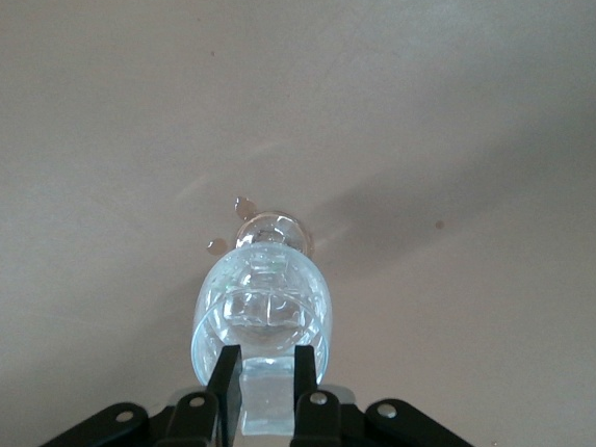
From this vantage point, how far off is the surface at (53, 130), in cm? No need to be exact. approx. 35 cm
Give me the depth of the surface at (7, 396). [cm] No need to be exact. approx. 40 cm
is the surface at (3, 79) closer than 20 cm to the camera no
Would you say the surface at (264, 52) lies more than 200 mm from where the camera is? yes
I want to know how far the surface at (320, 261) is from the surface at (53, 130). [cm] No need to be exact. approx. 27 cm
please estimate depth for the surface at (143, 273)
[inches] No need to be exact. approx. 15 in
